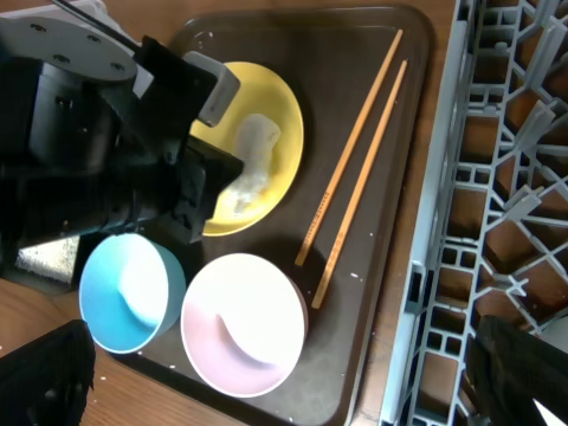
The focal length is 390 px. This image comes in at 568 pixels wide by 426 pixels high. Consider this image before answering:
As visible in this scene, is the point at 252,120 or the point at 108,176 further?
the point at 252,120

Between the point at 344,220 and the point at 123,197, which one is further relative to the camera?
the point at 344,220

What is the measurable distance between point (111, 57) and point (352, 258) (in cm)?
24.3

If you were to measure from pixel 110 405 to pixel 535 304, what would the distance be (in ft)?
1.41

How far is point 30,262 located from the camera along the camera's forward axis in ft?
1.66

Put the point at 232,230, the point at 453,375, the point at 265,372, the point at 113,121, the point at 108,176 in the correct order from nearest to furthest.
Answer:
the point at 113,121
the point at 108,176
the point at 453,375
the point at 265,372
the point at 232,230

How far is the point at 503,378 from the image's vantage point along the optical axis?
0.268ft

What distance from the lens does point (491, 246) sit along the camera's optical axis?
0.990ft

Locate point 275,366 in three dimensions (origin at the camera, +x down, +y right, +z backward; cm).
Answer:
(13.7, -0.8, -34.3)

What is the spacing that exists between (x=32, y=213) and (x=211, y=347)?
0.22 metres

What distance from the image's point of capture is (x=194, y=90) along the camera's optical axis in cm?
25.3

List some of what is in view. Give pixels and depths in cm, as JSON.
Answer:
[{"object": "scrap", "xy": [253, 166], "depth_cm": 38.4}, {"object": "plate", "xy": [273, 118], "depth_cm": 39.2}]

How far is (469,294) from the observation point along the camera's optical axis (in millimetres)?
300

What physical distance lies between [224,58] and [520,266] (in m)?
0.36

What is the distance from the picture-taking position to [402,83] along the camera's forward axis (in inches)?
13.75

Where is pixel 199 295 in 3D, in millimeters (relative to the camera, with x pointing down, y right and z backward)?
(78, -80, -363)

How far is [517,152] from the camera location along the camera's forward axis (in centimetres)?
29.4

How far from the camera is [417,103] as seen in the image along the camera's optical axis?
0.34 meters
